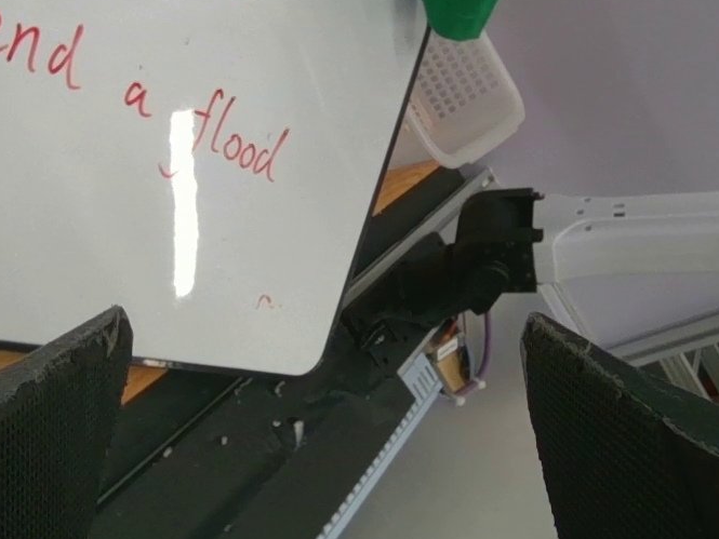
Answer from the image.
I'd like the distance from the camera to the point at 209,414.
0.471 m
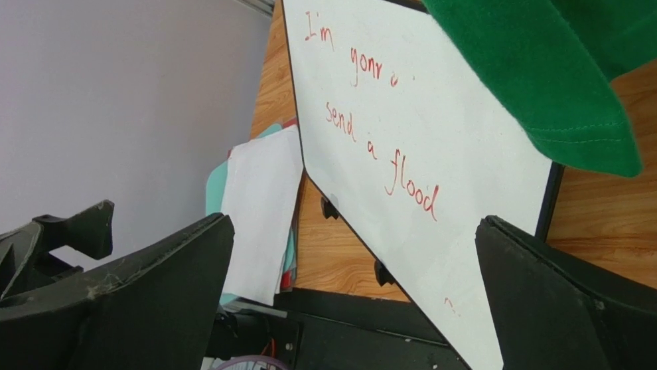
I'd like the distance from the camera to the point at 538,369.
0.097 m
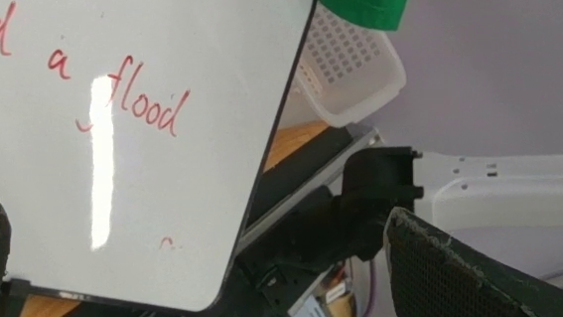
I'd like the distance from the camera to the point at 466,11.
0.837 m
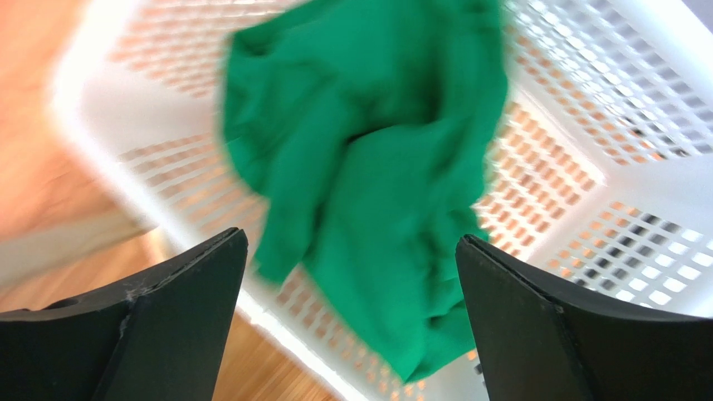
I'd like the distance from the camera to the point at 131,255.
0.324 m
